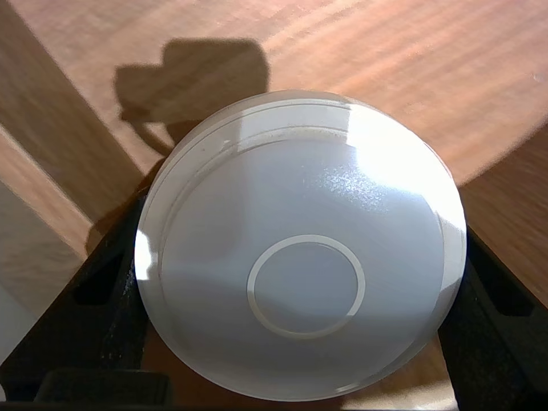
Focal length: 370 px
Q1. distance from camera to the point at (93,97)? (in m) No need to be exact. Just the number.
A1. 0.17

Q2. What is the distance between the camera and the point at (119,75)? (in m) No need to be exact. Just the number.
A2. 0.17

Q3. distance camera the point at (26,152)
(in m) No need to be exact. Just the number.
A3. 0.11

